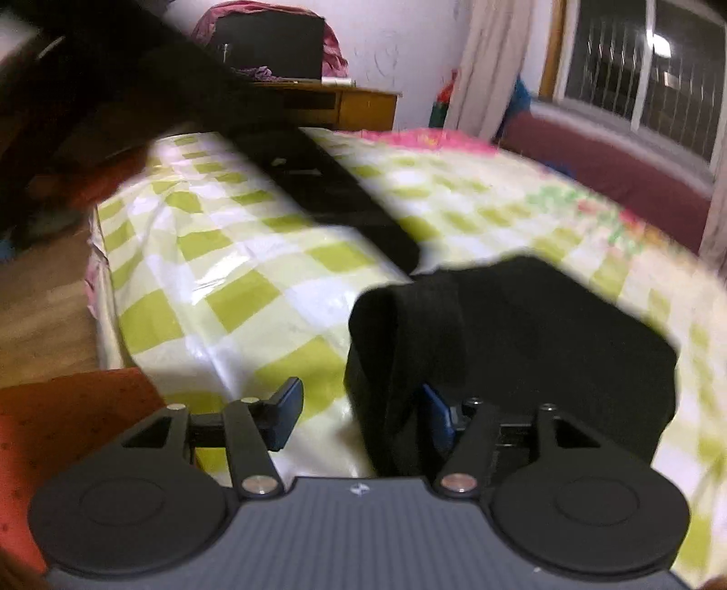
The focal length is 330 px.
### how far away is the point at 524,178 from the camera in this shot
83 centimeters.

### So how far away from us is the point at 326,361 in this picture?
22 centimeters.

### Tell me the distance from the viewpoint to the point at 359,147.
75 centimeters.

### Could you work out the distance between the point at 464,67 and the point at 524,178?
164 centimeters.

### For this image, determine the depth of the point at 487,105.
187 centimeters.

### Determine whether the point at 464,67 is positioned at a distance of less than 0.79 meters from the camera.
No.

